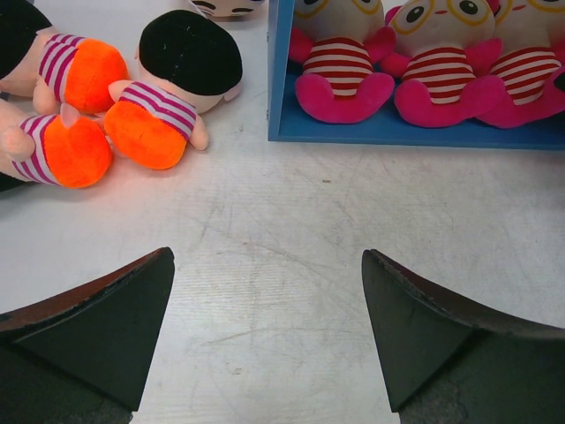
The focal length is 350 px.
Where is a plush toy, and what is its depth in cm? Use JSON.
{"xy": [340, 37], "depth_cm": 38.5}
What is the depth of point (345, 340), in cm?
35.8
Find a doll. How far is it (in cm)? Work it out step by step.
Pixel: (448, 48)
Edges: (381, 63), (490, 63)
Span in pixels = 490 - 381 = 109 px
Actual span: about 12.1 cm
Depth = focal length * actual span / span in pixels = 350 * 12.1 / 109 = 38.9 cm
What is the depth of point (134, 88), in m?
0.36
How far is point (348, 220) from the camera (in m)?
0.40
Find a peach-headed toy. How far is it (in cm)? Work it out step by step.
Pixel: (64, 150)
Edges: (53, 185), (56, 115)
Span in pixels = sqrt((56 - 53)^2 + (185 - 115)^2) = 70 px
Actual span: about 6.8 cm
Depth = focal length * actual span / span in pixels = 350 * 6.8 / 70 = 34.0 cm
